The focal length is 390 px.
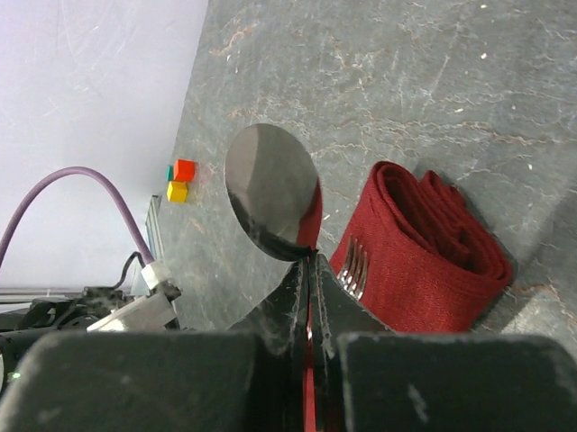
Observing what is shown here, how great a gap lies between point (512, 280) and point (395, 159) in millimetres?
100

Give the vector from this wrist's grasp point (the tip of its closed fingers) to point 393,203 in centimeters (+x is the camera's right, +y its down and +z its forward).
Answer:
(4.3, -2.3, 3.8)

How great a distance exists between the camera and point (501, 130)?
17.2 centimetres

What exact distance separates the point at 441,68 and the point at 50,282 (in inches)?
38.96

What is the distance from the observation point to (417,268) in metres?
0.17

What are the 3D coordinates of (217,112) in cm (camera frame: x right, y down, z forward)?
(-9.6, -14.3, 54.4)

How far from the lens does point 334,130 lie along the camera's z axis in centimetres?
29.0

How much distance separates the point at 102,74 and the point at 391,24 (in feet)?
2.12

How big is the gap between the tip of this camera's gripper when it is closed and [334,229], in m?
0.13

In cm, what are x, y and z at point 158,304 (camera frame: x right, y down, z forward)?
(-9.8, 6.7, 30.0)

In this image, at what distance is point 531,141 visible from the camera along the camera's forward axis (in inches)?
6.26

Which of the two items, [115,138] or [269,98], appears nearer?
[269,98]

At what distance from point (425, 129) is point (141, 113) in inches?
27.61

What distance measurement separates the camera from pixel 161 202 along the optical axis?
31.66 inches

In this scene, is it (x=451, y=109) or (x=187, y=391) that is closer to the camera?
(x=187, y=391)

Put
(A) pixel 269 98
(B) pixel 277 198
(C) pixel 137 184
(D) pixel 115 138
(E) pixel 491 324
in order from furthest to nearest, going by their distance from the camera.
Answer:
(C) pixel 137 184, (D) pixel 115 138, (A) pixel 269 98, (E) pixel 491 324, (B) pixel 277 198

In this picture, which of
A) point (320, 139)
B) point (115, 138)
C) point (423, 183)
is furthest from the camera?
point (115, 138)

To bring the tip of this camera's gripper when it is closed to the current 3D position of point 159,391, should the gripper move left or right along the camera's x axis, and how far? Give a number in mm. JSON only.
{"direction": "left", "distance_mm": 19}

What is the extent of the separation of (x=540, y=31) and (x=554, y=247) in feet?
0.31

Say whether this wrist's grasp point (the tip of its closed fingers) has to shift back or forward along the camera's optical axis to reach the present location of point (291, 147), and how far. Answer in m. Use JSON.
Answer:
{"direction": "back", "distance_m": 0.019}

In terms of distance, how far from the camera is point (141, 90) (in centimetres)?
76.6

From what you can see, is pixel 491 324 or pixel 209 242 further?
pixel 209 242

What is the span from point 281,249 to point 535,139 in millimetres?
119

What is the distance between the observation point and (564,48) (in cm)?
15.0

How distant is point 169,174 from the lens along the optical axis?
0.66m

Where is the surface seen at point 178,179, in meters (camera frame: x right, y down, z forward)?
(-0.172, -0.057, 0.624)

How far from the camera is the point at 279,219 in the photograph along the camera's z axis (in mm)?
128
